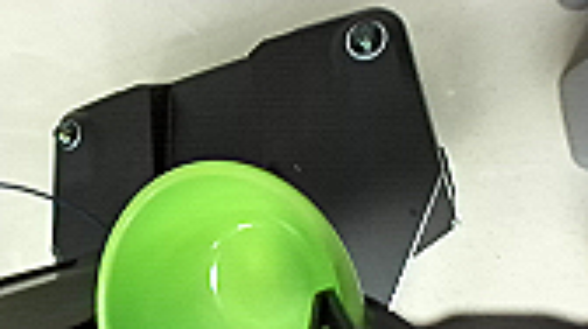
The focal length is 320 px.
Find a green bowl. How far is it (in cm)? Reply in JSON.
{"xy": [229, 253], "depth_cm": 17.1}
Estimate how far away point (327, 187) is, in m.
0.414
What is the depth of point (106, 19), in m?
0.897
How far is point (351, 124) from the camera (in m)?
0.417
